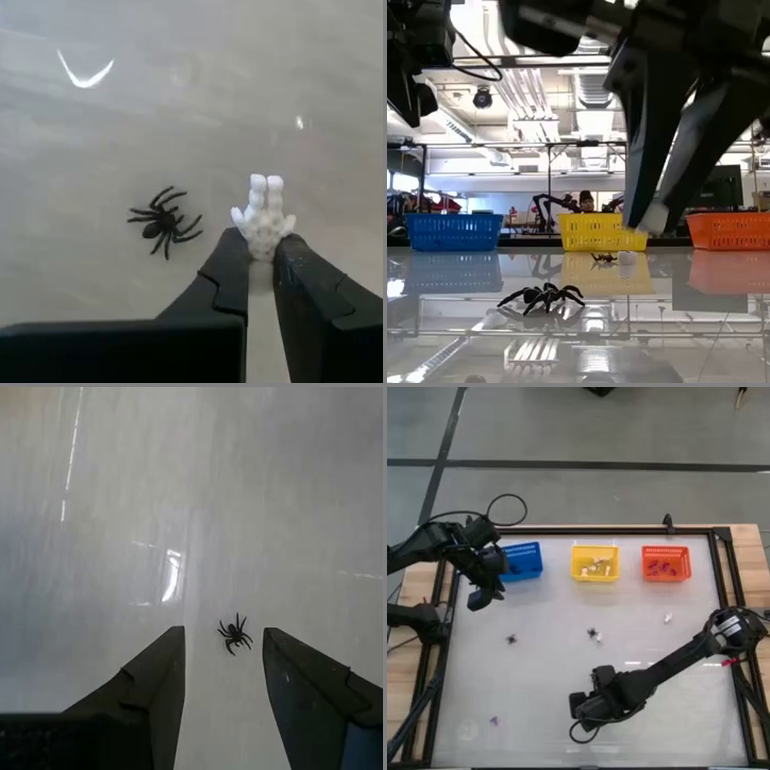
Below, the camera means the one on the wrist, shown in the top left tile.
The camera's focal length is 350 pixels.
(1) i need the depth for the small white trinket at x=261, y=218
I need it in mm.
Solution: 102
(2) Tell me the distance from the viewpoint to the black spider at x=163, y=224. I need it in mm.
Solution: 154
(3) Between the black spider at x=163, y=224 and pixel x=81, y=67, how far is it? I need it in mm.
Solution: 72
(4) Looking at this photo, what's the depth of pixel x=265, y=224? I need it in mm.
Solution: 101
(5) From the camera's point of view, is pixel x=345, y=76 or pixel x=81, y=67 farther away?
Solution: pixel x=81, y=67
